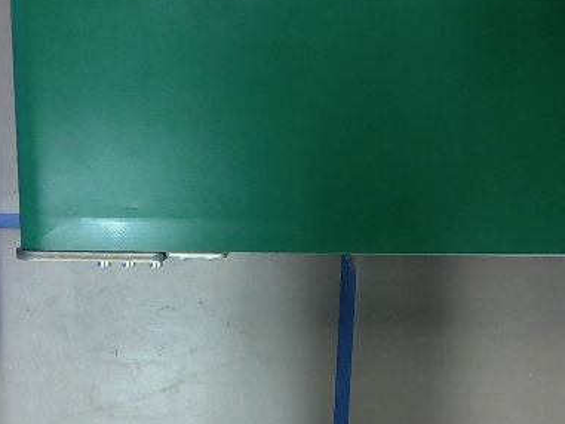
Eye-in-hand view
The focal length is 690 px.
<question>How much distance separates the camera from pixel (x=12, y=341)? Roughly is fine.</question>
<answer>45 centimeters</answer>
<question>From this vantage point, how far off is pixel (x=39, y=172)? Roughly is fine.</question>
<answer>37 centimeters</answer>
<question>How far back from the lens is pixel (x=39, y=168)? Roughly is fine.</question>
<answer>37 centimeters</answer>
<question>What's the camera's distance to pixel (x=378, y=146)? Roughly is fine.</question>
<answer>37 centimeters</answer>
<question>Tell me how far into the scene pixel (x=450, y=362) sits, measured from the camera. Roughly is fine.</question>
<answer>45 centimeters</answer>
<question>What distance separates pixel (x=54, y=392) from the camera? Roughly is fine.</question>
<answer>45 centimeters</answer>
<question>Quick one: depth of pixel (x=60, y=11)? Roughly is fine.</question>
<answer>37 centimeters</answer>
